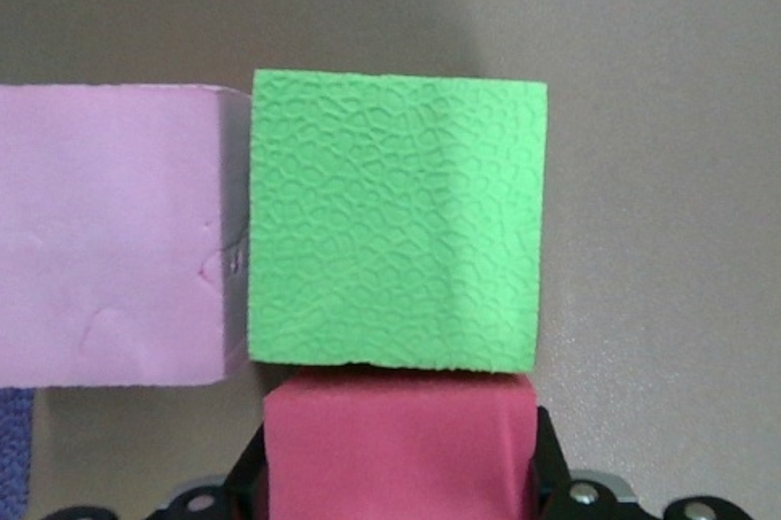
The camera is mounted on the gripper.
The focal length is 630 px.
Operator: If I nudge the pale pink block at (94, 203) closer to the green block at (398, 184), which way does it travel in the photo, right or left?
Robot: Right.
Operator: If tape were laid horizontally from the left edge of the picture, which would it reach using less tape, the pale pink block at (94, 203) or the green block at (398, 184)?
Robot: The pale pink block.
